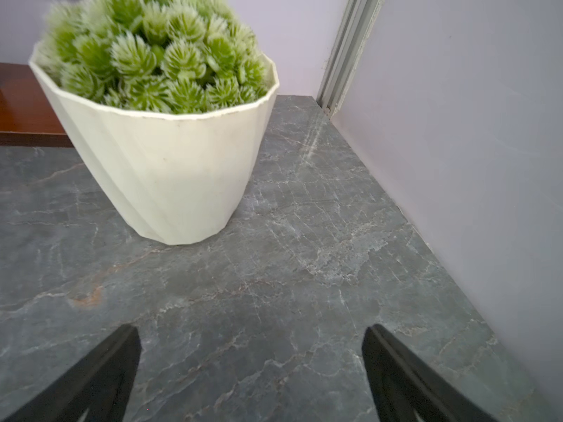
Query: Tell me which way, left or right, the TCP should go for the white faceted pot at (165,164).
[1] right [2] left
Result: [2] left
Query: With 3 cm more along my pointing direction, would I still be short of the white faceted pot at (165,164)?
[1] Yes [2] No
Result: [1] Yes
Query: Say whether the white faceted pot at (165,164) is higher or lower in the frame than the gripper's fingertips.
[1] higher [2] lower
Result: [1] higher
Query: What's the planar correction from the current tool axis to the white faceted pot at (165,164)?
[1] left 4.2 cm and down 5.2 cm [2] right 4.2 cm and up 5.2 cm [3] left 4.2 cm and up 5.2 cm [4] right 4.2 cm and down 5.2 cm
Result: [3] left 4.2 cm and up 5.2 cm
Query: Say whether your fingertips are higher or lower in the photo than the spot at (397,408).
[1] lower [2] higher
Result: [2] higher
